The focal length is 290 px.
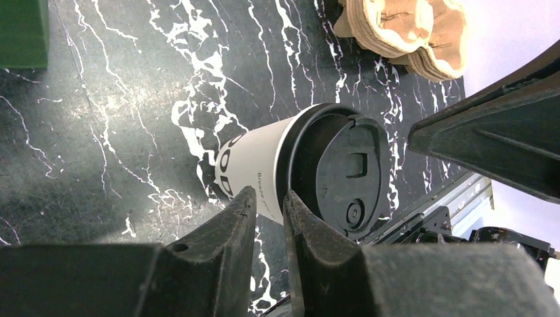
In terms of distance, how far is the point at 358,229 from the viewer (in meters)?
0.175

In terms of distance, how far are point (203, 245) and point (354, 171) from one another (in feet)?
0.385

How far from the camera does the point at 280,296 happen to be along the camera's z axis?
0.301 m

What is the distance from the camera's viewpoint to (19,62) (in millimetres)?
162

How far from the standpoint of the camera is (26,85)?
0.590ft

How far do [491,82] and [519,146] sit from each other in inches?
19.67

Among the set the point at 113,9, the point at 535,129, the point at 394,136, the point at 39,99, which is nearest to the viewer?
the point at 535,129

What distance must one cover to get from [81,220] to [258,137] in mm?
136

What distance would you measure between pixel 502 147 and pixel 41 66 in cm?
27.5

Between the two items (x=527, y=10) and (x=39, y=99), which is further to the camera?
(x=527, y=10)

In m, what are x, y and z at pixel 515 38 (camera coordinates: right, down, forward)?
(0.404, -0.206, 0.508)

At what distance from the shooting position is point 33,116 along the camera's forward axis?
0.597ft

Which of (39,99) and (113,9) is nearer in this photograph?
(39,99)

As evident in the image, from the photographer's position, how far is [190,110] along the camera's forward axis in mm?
244

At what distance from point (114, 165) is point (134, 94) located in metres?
0.055

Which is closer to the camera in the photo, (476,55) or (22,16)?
(22,16)

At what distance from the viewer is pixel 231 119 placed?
26.6 centimetres

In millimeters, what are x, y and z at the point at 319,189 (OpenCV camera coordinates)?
(20, 16, 152)

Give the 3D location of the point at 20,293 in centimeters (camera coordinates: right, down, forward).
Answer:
(-2.7, 1.4, 2.9)

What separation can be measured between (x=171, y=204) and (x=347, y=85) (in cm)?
24.5

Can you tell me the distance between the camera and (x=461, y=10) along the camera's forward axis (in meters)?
0.391

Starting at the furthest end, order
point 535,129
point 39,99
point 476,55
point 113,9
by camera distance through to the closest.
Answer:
1. point 476,55
2. point 113,9
3. point 39,99
4. point 535,129

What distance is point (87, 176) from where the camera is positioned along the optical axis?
0.200m
